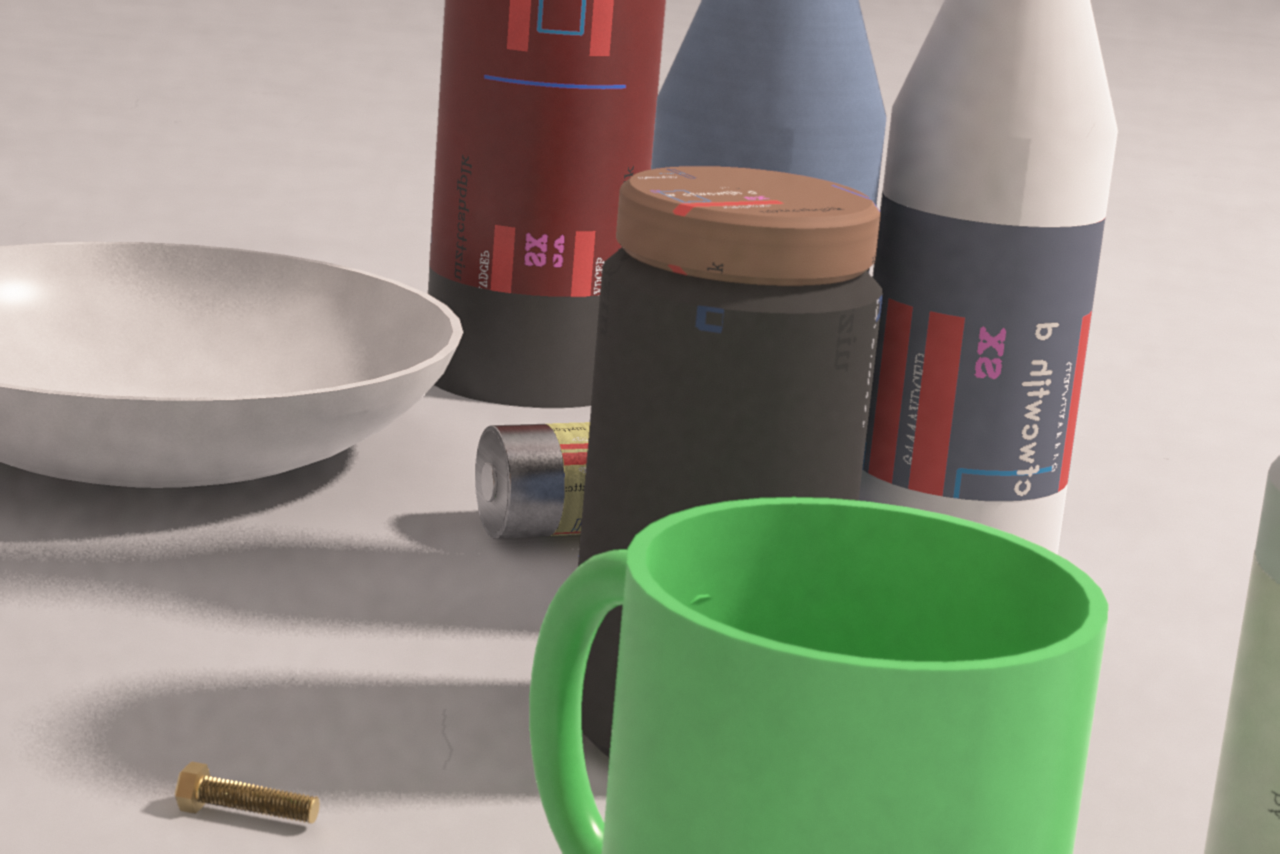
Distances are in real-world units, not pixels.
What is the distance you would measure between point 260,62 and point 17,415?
2.944 feet

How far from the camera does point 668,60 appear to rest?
5.530ft

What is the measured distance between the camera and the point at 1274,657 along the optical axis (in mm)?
429

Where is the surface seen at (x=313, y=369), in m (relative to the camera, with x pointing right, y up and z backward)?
(-0.109, 0.019, -0.800)

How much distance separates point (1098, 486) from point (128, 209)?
490mm

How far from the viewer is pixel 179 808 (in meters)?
0.511

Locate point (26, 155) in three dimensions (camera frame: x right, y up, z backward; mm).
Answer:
(-302, 133, -1174)

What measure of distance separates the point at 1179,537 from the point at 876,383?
0.155m

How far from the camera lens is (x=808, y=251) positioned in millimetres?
510

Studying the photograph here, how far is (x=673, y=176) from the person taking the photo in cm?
54.2

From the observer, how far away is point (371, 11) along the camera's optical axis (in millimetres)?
1806

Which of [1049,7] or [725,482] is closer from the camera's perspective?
[725,482]

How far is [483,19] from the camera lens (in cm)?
79.6

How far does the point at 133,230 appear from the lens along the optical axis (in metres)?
1.037

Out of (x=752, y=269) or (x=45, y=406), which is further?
(x=45, y=406)

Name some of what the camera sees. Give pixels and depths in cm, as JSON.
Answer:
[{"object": "bolt", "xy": [240, 796], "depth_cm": 50.8}]

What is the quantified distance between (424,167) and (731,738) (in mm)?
893
